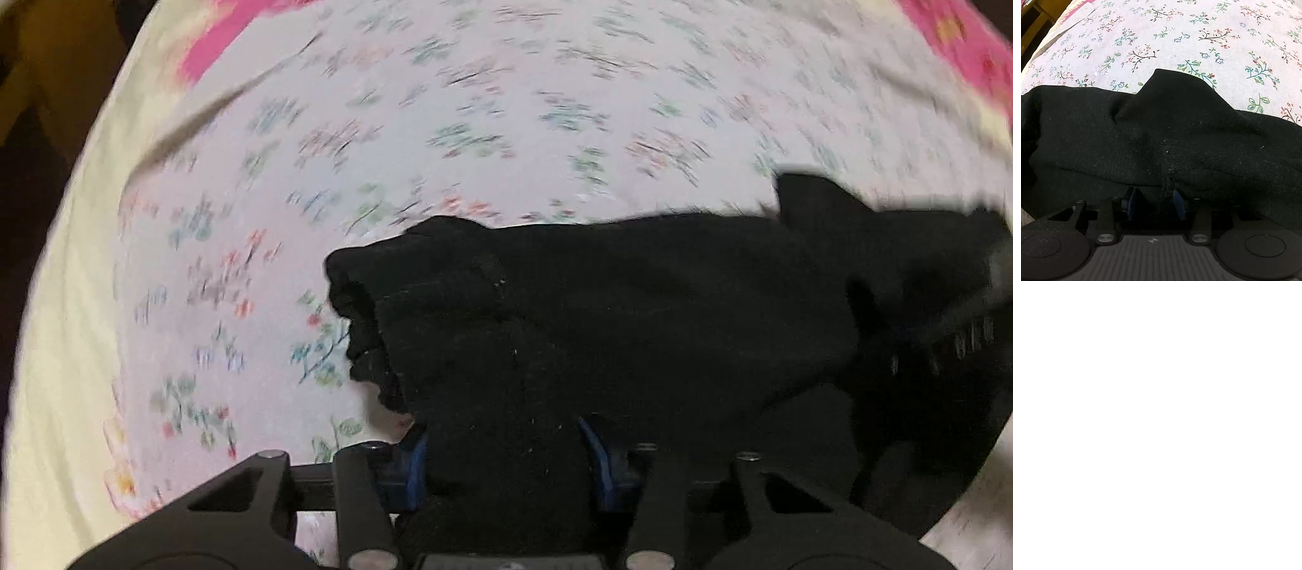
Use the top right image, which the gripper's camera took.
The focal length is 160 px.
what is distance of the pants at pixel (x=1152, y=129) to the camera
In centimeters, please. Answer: 15.4 cm or so.
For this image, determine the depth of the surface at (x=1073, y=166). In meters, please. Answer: 0.154 m or so.
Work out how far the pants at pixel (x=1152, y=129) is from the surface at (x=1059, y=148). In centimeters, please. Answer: The distance is about 11.3 cm.
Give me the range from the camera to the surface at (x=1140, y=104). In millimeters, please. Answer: Estimated at 159 mm.
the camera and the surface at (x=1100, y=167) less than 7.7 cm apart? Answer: No.
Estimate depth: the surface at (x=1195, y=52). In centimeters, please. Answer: The surface at (x=1195, y=52) sits about 19.2 cm away.
